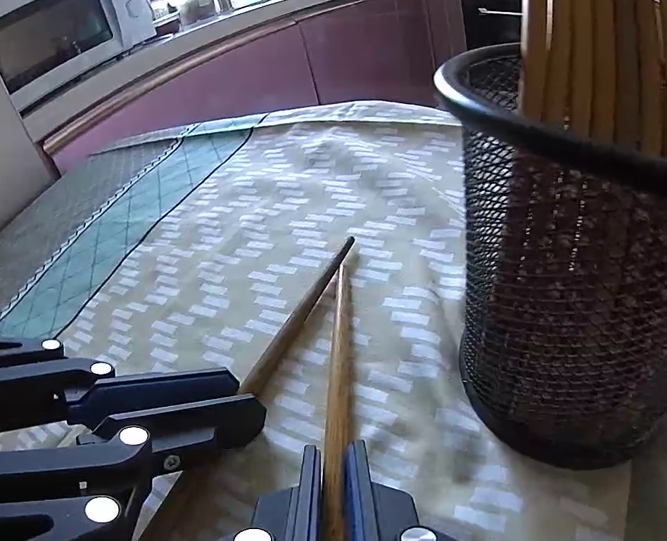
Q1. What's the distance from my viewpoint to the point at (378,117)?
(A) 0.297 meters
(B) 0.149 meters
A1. A

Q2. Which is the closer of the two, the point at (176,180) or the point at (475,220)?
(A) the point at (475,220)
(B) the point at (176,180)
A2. A

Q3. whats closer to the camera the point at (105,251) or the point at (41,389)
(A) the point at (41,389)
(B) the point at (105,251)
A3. A

